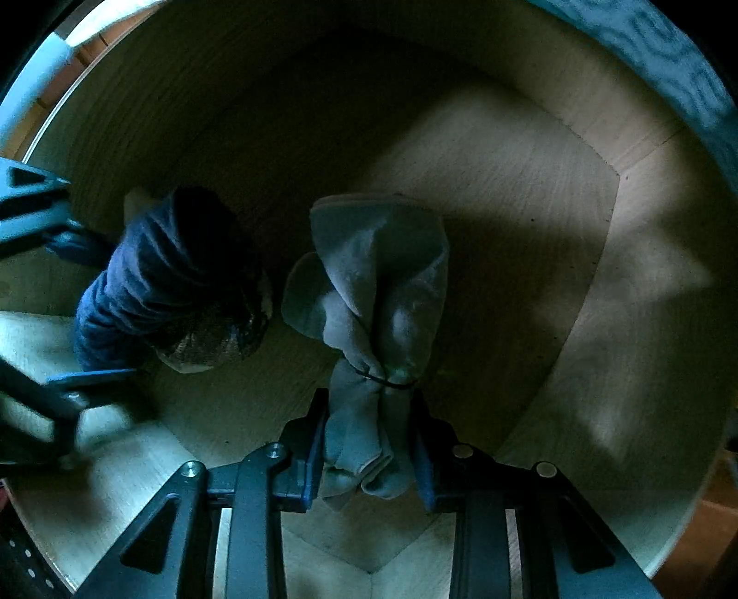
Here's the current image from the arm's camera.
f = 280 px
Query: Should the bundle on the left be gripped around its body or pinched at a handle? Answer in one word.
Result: Body
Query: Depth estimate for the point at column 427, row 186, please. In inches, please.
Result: I'd say 5.7 inches.
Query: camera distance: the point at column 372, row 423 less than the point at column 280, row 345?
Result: yes
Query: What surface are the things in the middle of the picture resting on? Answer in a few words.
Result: The bottom of a wooden container
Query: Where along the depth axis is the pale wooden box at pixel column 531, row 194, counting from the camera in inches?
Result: Somewhere near 5.6 inches.
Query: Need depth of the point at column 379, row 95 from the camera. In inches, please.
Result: It's 6.0 inches away.
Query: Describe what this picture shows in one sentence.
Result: A dark gripper holds a greyish bundle of cloth tied around its middle, while a dark blue bundle lies to its left near another gripper.
